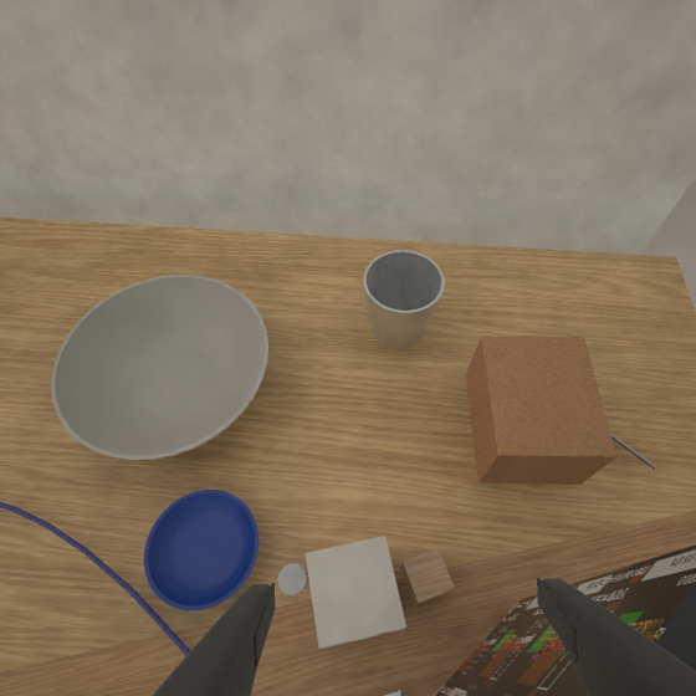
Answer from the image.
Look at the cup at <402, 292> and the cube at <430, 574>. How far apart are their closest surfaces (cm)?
17.3 centimetres
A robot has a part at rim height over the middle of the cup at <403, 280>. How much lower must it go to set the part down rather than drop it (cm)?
7.0 centimetres
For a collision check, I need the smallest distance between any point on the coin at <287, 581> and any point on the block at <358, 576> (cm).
0.4 centimetres
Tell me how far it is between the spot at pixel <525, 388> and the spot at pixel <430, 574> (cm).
14.8 centimetres
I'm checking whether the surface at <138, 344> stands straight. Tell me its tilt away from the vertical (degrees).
56 deg
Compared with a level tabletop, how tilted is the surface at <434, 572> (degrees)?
0 deg
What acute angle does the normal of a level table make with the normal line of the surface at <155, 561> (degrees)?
47 deg
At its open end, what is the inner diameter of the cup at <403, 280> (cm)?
6.4 centimetres
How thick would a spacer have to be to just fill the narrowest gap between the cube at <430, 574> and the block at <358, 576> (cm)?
1.0 centimetres
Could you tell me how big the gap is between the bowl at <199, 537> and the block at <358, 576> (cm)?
3.8 centimetres
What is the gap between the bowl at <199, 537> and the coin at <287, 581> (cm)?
2.1 centimetres
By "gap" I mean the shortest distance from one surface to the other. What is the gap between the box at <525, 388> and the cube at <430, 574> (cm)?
6.7 centimetres
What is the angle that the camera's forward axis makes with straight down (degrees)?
32 deg
